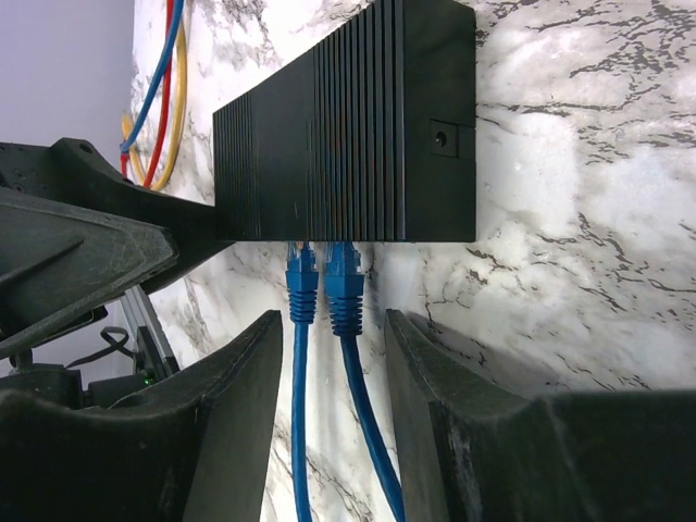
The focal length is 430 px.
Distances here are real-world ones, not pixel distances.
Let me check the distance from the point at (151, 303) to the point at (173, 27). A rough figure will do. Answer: 28 centimeters
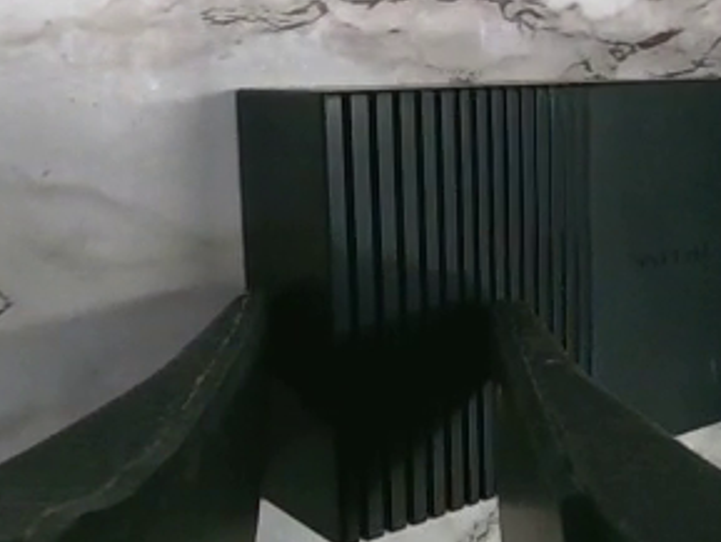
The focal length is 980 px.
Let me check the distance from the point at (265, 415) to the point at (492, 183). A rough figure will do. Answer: 5 centimeters
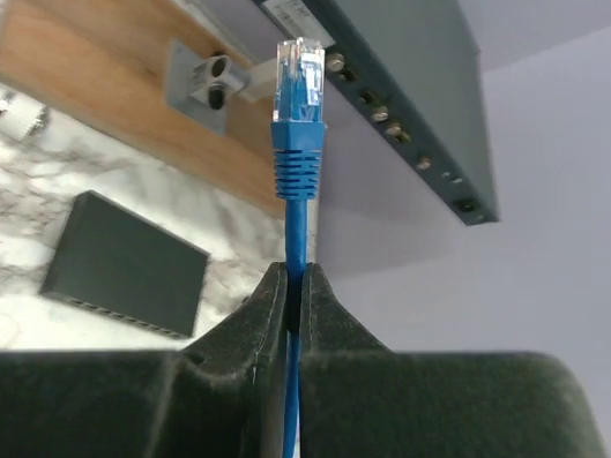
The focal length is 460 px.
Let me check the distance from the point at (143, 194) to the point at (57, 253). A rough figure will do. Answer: 12 centimeters
